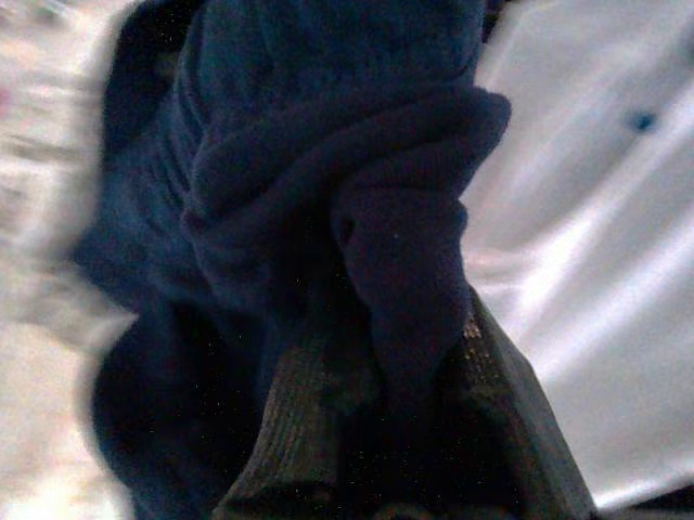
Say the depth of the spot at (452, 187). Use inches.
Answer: 2.5in
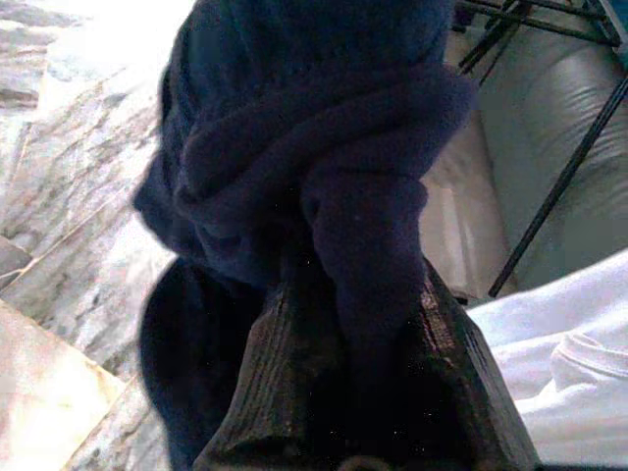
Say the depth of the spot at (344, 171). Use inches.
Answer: 2.5in
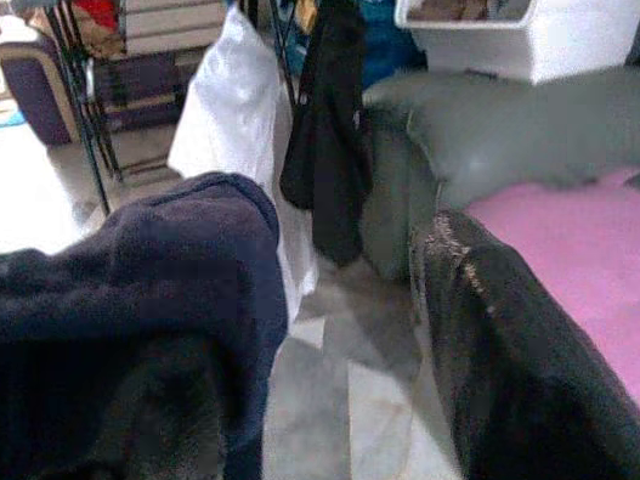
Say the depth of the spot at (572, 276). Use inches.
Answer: 27.9in
